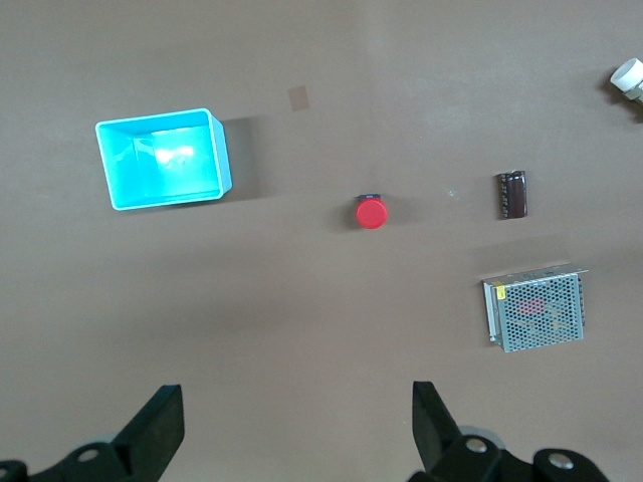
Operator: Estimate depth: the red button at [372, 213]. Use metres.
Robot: 0.483 m
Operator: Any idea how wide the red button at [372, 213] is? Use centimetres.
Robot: 3.8 cm
